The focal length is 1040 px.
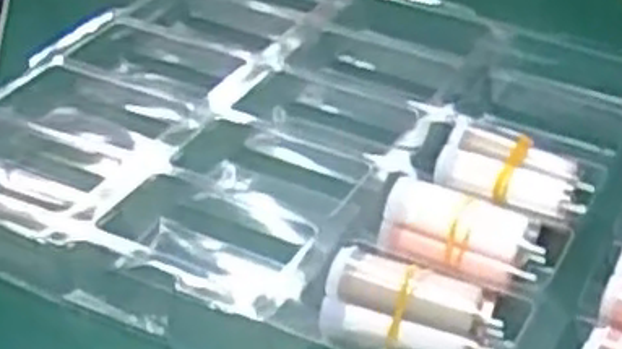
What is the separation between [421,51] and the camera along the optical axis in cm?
60.7

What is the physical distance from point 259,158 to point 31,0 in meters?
0.351

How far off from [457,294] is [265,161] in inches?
7.01

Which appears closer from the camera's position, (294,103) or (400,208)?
(400,208)

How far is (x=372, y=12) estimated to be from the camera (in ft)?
2.108

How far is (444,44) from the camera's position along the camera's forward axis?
616mm

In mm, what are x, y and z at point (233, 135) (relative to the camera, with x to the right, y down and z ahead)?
(-40, -20, 546)

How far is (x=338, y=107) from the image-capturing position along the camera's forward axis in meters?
0.577

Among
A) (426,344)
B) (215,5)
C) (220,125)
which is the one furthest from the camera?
(215,5)

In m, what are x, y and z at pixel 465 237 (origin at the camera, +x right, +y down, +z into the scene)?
(0.067, 0.027, 0.445)

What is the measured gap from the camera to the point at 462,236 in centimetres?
44.6

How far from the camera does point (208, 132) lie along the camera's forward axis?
54.3 cm

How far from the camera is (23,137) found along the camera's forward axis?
21.13 inches

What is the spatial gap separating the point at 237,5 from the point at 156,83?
9.1cm

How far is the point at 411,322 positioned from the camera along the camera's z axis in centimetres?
40.6

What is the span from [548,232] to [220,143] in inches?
7.09

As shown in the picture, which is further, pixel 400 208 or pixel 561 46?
pixel 561 46

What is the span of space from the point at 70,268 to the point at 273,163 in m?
0.132

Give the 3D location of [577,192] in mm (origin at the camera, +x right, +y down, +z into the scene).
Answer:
(123, 8, 471)

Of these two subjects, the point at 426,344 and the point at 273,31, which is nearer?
the point at 426,344

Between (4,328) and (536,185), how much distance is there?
0.240 m

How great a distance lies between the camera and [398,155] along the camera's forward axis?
1.646 ft

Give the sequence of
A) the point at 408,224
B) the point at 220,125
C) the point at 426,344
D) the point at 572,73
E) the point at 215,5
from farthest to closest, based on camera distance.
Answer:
the point at 215,5 → the point at 572,73 → the point at 220,125 → the point at 408,224 → the point at 426,344
